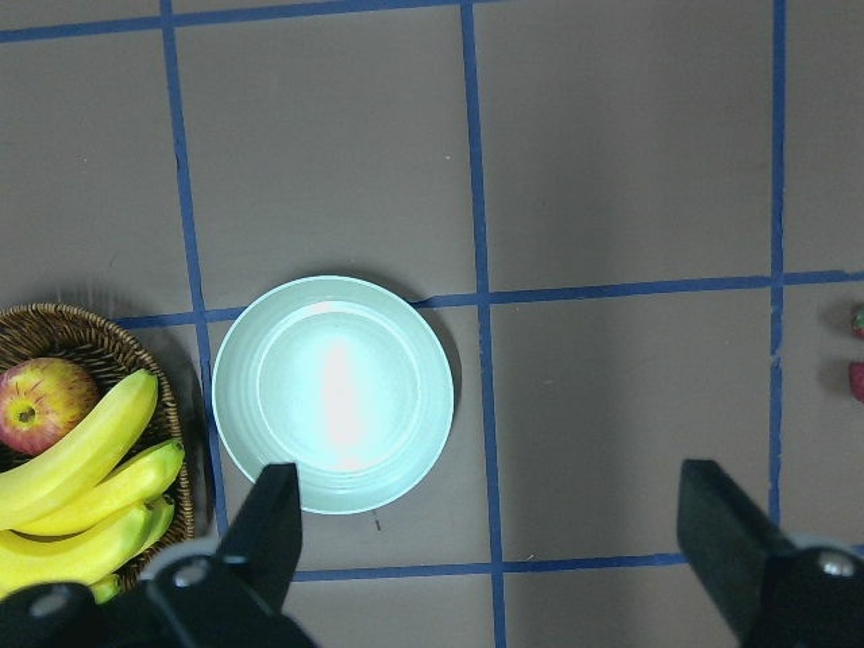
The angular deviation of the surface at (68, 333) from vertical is 56 degrees.
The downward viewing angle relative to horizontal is 82 degrees.
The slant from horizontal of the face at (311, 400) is 2 degrees.
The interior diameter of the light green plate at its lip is 185 mm.
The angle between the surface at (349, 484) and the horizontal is 22 degrees.
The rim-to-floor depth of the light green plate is 16 mm.
